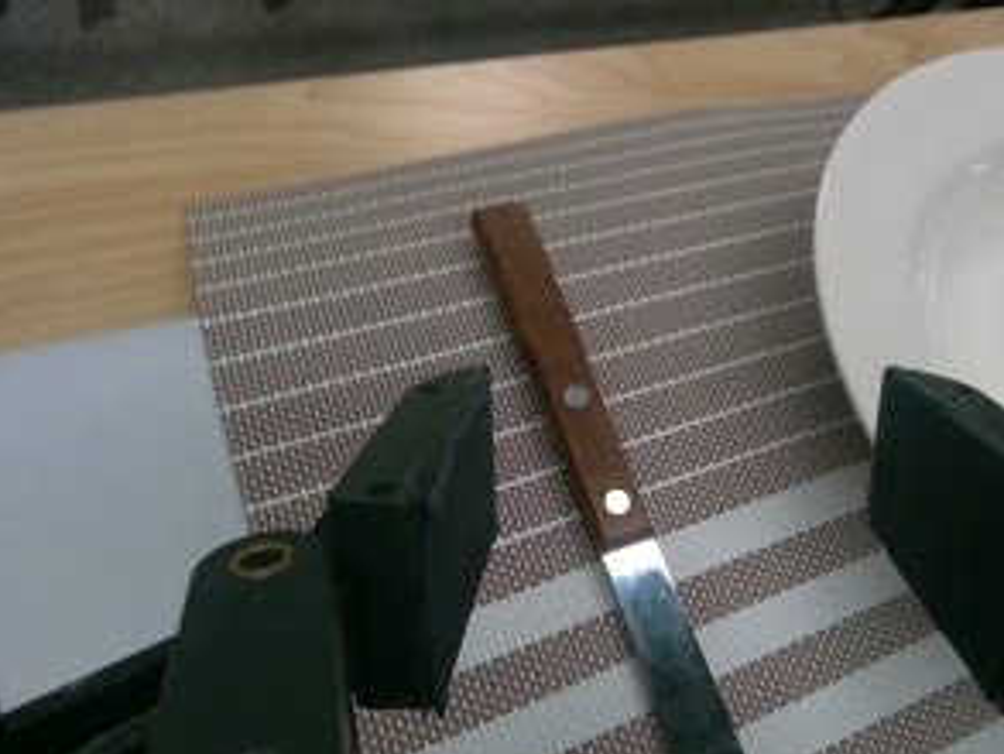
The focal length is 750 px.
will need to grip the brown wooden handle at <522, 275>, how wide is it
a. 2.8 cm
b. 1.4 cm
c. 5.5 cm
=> b.
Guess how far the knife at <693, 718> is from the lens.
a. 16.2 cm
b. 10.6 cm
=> a.
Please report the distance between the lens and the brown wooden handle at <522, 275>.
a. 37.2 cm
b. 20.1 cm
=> b.
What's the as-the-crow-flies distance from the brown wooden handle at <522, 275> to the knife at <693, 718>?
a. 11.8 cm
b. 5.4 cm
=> a.
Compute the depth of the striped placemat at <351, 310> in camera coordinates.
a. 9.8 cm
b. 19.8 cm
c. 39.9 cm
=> b.
